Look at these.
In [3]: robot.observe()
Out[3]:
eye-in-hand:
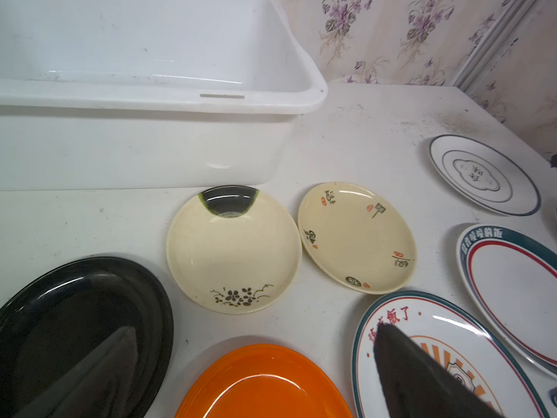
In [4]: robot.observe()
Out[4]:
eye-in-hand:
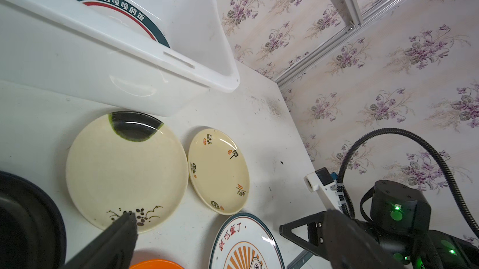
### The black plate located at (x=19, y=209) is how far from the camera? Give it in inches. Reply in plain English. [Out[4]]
Roughly 6.6 in.

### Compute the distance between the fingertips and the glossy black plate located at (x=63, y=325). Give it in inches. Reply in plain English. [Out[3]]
8.5 in from the fingertips.

